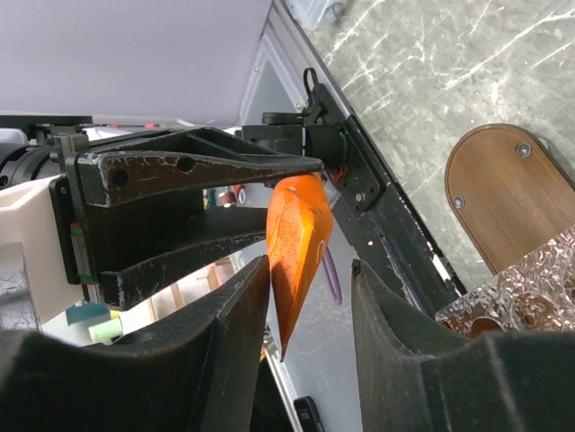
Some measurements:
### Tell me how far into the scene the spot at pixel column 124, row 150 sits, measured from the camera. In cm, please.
18.4 cm

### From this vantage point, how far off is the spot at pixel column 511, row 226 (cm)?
31.7 cm

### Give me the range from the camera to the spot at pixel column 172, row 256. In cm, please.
20.5 cm

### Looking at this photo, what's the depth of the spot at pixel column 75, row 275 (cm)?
18.8 cm

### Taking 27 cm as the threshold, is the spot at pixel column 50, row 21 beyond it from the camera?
yes

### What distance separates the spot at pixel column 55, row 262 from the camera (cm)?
17.7 cm

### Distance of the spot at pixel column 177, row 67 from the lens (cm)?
70.9 cm

